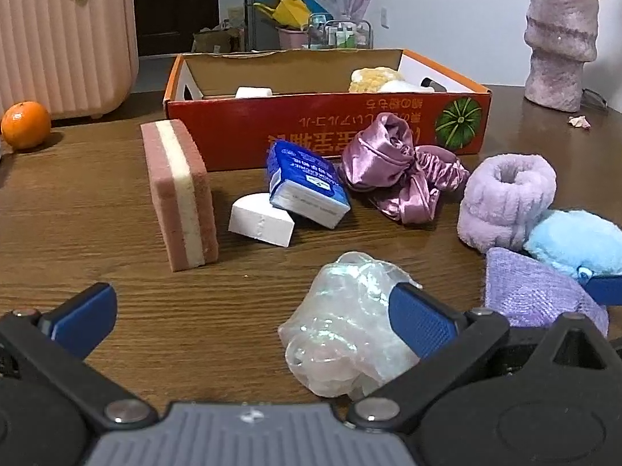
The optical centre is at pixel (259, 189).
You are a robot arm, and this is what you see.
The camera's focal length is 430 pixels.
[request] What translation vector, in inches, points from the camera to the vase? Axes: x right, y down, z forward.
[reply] 18.9, -10.1, 19.7
